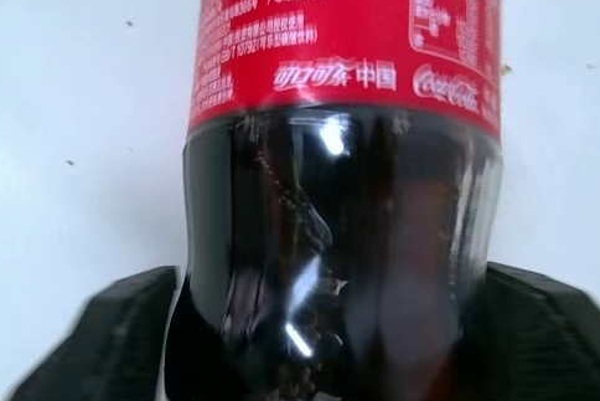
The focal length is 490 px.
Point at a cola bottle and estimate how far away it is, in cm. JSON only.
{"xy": [332, 386], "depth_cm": 7.0}
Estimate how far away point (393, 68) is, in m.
0.073
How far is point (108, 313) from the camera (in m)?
0.076
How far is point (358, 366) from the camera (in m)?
0.071
